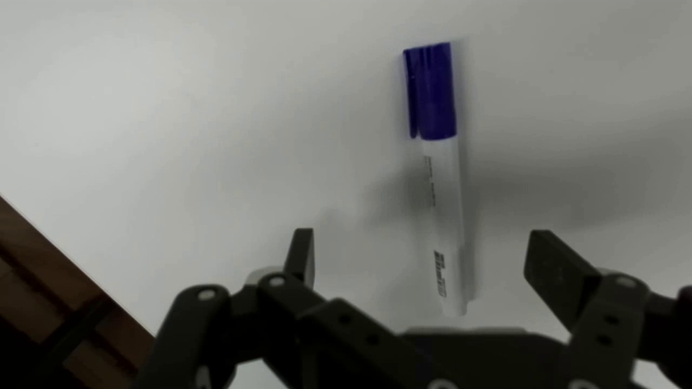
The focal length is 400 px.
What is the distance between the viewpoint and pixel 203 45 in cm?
17.2

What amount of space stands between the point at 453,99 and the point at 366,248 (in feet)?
0.28

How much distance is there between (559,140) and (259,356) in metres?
0.15

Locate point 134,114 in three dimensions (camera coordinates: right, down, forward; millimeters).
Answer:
(-100, -39, 186)

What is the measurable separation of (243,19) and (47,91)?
0.10 m

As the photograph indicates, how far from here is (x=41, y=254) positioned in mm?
1118

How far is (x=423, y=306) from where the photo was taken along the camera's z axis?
218mm

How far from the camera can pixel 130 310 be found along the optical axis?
23.2cm

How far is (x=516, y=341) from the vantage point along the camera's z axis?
94mm

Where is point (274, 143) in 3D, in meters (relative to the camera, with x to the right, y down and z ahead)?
(-0.035, -0.025, 0.187)

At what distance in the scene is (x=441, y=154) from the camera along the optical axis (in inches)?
6.66

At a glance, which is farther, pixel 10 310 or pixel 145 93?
pixel 10 310

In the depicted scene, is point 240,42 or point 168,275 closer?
point 240,42

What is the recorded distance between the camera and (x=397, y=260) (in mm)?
208

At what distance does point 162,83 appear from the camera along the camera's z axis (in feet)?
0.59

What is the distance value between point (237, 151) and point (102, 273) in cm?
11.2

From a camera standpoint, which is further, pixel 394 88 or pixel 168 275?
pixel 168 275

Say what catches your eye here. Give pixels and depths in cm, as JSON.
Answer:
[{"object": "marker", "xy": [442, 183], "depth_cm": 17.6}]
